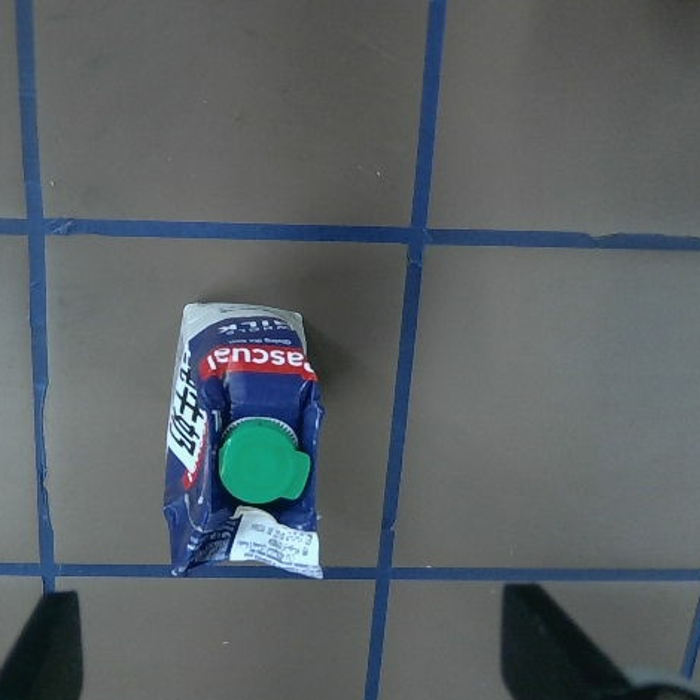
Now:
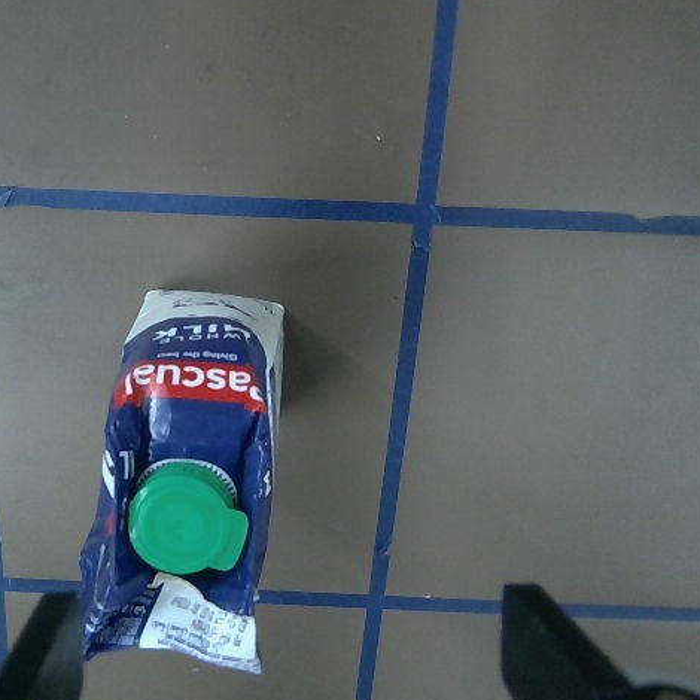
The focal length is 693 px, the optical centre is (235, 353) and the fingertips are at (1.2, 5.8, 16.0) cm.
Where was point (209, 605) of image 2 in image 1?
[280, 528]
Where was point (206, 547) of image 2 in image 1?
[278, 481]
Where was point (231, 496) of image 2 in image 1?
[295, 444]
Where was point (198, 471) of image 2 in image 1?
[270, 424]
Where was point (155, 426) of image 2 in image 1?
[234, 393]
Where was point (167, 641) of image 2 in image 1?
[251, 553]
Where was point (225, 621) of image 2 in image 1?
[294, 538]
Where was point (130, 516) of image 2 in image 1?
[220, 459]
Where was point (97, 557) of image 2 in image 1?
[182, 503]
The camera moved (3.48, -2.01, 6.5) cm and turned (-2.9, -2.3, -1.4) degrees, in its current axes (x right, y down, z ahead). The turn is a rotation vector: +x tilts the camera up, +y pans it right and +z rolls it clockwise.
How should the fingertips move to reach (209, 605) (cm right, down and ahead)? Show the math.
In image 1: (280, 528)
Lens distortion: small
With the camera's turn undone = (280, 528) rotated by (2.9, 2.3, 1.4) degrees = (304, 493)
Disparity in y = 493 - 605 = -112 px
Pixels from centre = 493 - 353 = 140 px
Depth = (focal length * move down - pixels from centre * move ahead) / disparity = (693 * (-2.01) - 140 * 6.5) / (-112) = (-1392.93 - 910) / (-112) = -2302.93 / (-112) = 20.6 cm
Right of the camera = (x - centre x) * depth / focal length = (209 - 235) * 20.6 / 693 = -0.8 cm
Down from the camera = (y - centre y) * depth / focal length = (605 - 353) * 20.6 / 693 = 7.5 cm
Offset = (right, down, depth) - fingertips = (-0.8, 7.5, 20.6) - (1.2, 5.8, 16.0) = (-2.0, 1.7, 4.6) cm
Between the fingers? no
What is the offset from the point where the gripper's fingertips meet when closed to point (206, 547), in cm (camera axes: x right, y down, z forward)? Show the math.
In image 1: (278, 481)
Lens distortion: small
With the camera's turn undone = (278, 481) rotated by (2.9, 2.3, 1.4) degrees = (303, 447)
Disparity in y = 447 - 547 = -100 px
Pixels from centre = 447 - 353 = 94 px
Depth = (focal length * move down - pixels from centre * move ahead) / disparity = (693 * (-2.01) - 94 * 6.5) / (-100) = (-1392.93 - 611) / (-100) = -2003.93 / (-100) = 20.0 cm
Right of the camera = (x - centre x) * depth / focal length = (206 - 235) * 20.0 / 693 = -0.8 cm
Down from the camera = (y - centre y) * depth / focal length = (547 - 353) * 20.0 / 693 = 5.6 cm
Offset = (right, down, depth) - fingertips = (-0.8, 5.6, 20.0) - (1.2, 5.8, 16.0) = (-2.0, -0.2, 4.0) cm
Between the fingers? no
